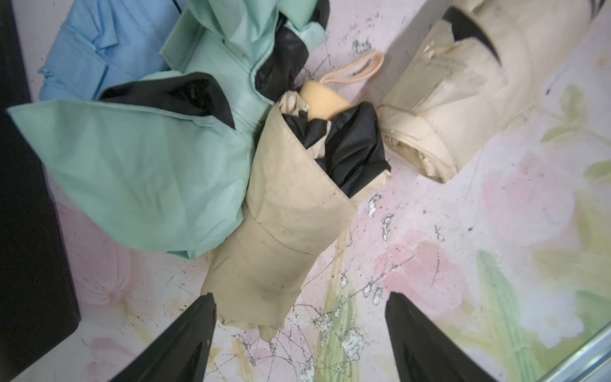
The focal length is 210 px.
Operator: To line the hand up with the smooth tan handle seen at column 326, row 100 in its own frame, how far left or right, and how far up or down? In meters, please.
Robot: It's 0.014m right and 0.073m up in the gripper's frame.
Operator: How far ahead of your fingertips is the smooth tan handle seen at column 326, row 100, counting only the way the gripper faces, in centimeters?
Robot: It's 6.7cm.
